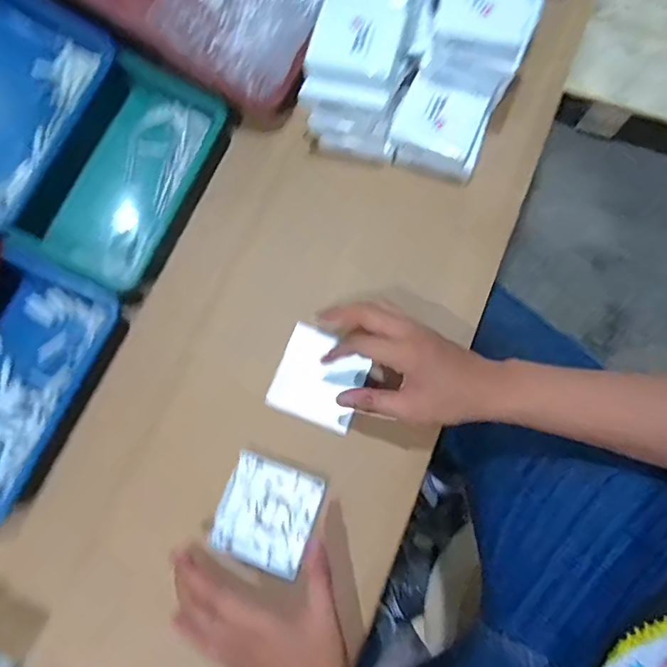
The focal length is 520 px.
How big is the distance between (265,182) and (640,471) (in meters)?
0.487

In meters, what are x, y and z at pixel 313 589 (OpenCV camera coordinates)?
(-0.016, 0.216, 0.437)

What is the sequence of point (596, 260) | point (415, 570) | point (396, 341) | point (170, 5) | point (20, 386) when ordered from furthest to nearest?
point (596, 260) → point (415, 570) → point (170, 5) → point (20, 386) → point (396, 341)

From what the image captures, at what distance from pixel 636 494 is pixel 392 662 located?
22.86 inches

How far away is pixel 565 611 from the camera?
0.429m

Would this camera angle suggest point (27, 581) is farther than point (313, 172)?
No

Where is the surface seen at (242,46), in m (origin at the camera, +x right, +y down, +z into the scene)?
(-0.105, -0.331, 0.600)

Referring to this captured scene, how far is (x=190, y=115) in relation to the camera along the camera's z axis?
23.02 inches

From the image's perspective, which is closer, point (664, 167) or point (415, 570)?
point (415, 570)

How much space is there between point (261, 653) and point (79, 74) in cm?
58.5

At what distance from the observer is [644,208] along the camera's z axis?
1405 millimetres

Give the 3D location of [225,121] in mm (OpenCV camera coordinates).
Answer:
(-122, -238, 585)

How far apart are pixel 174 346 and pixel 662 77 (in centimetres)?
153.4

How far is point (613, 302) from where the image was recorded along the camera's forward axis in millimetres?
1310

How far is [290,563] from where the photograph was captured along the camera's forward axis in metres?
0.474

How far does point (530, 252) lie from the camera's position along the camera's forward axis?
4.360ft

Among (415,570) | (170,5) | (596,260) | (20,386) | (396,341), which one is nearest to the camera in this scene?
(396,341)

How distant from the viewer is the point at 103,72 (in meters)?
0.549

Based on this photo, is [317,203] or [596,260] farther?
[596,260]

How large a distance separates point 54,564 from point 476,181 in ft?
1.967

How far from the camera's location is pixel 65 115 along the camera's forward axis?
0.541 meters

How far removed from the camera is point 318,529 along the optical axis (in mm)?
486

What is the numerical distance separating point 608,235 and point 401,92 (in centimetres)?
102.2
